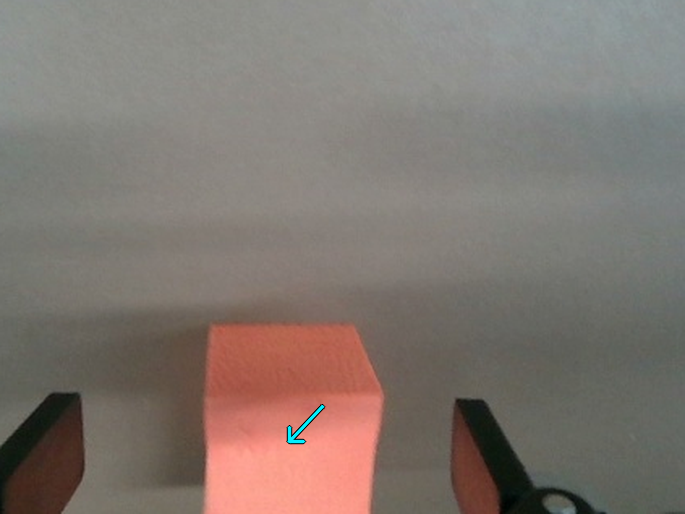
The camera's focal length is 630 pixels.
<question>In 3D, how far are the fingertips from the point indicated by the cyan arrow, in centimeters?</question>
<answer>4.4 centimetres</answer>
